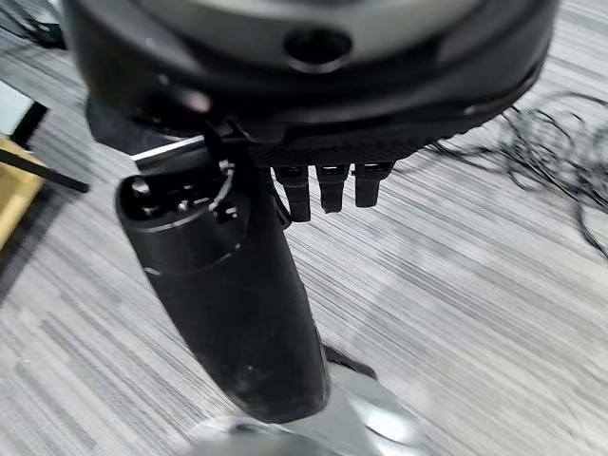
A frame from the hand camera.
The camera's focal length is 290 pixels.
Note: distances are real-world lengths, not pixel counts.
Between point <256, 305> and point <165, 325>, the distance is 66.8 cm.
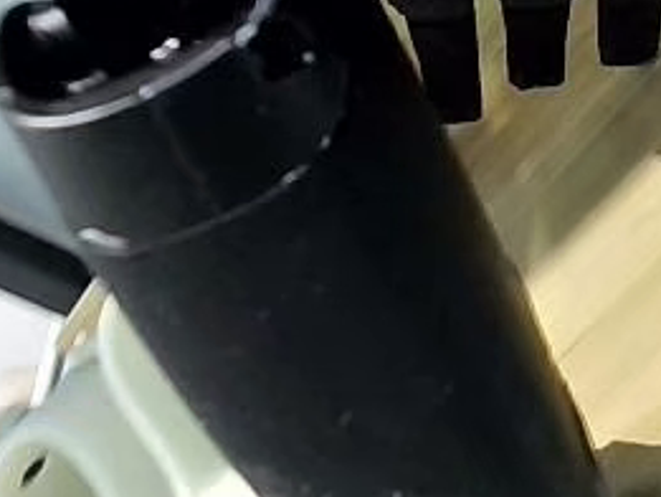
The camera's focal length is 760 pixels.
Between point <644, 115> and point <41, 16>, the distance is 12.4 cm.
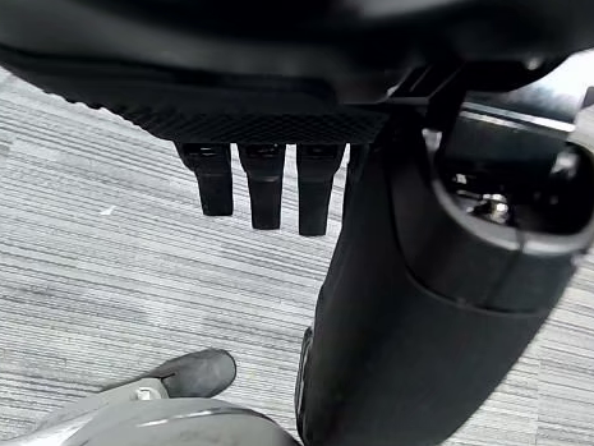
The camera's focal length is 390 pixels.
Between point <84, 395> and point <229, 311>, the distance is 21.1 cm.
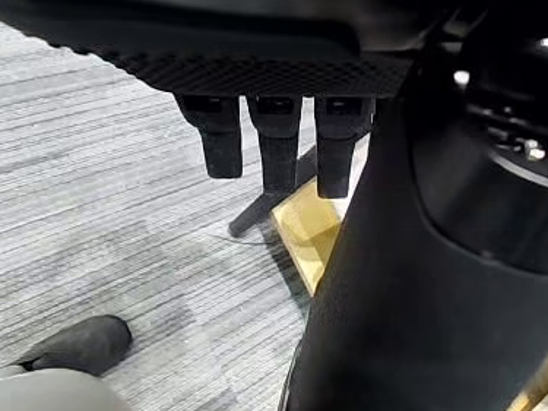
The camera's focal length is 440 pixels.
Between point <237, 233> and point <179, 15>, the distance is 59.4 cm.
